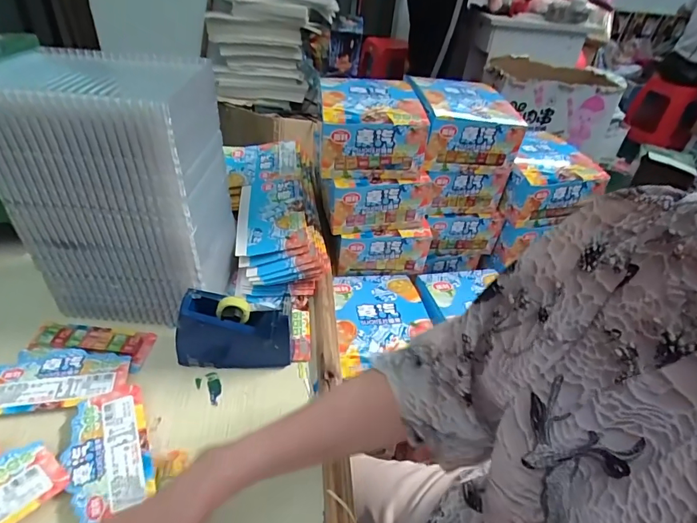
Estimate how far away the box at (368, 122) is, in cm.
68.7
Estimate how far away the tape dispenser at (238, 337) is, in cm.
52.5
